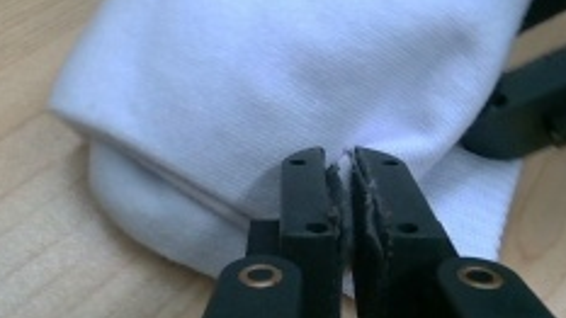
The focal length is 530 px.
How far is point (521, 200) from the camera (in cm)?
14.4
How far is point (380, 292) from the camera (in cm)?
7.4
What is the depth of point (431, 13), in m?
0.091
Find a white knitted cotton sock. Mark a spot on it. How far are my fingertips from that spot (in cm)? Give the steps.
Where the fingertips would meet: at (332, 198), depth ≈ 11.4 cm
White knitted cotton sock: at (307, 27), depth ≈ 9.0 cm
Ahead = object depth − fingertip depth = 9.0 − 11.4 = -2.4 cm
Right of the fingertips ≈ -0.6 cm
Down from the fingertips ≈ -3.0 cm
Straight-line distance = √(ahead² + right² + down²) = √((-2.4)² + (-0.6)² + (-3.0)²) = 3.9 cm
